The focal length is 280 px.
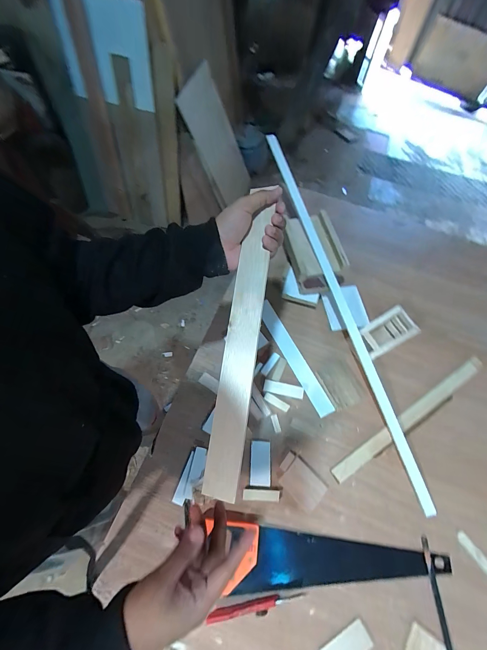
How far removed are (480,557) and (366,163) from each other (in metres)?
2.304

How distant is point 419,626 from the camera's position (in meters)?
0.518

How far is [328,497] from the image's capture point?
0.597m

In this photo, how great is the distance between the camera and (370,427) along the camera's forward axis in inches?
25.73

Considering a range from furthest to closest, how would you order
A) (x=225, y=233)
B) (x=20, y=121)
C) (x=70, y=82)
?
(x=70, y=82)
(x=20, y=121)
(x=225, y=233)

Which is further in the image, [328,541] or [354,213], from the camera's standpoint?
[354,213]

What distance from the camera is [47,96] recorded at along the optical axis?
170.3 cm

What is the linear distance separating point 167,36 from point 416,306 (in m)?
1.701

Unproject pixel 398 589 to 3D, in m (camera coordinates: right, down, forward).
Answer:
(0.298, 0.507, 0.538)

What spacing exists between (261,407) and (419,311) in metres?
0.536

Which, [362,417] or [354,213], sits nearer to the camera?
[362,417]

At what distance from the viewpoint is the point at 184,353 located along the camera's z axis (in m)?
1.522

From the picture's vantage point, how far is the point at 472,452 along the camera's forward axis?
0.651 meters

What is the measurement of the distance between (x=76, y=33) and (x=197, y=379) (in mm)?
1917

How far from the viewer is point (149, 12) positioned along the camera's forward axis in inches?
49.19

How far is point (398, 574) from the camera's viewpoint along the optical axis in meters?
0.548

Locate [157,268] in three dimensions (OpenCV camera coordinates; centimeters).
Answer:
(-12.2, -8.0, 39.6)

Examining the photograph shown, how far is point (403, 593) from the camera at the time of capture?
0.535 meters

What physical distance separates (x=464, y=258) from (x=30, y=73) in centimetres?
245.6

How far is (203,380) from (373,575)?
518 mm

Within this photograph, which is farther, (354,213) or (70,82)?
(70,82)

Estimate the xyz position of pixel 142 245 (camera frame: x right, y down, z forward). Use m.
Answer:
(-0.142, -0.111, 0.395)

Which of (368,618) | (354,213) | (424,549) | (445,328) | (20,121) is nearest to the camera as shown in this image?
(368,618)
